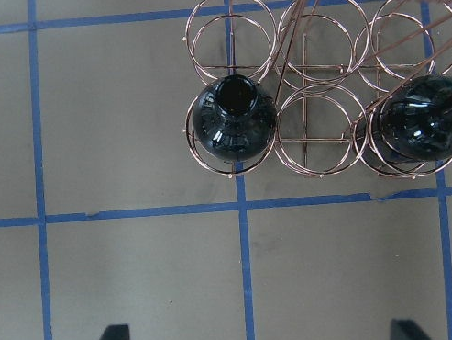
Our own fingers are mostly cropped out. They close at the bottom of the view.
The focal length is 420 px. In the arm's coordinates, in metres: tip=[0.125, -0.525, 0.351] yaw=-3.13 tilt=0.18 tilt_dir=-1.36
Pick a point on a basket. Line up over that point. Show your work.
Basket: pixel (325, 64)
Going straight down, the gripper lands at: (247, 247)
Gap right in the image ≈ 0.094 m
Gap up in the image ≈ 0.215 m
Image right, in the arm's axes = (cos(yaw), sin(yaw)) = (cos(-3.13), sin(-3.13)) = (-1.000, -0.012)
Image up, in the arm's axes = (-sin(yaw), cos(yaw)) = (0.012, -1.000)
Move = gap right * image right + gap up * image up = 0.094 * (-1.000, -0.012) + 0.215 * (0.012, -1.000) = (-0.091, -0.216) m
Target = tip + move = (0.125, -0.525) + (-0.091, -0.216) = (0.034, -0.741) m
Distance to move = sqrt((-0.091)^2 + (-0.216)^2) = 0.234 m
Lined up before moving (within 0.02 m)? 0.234 >= 0.02, so no
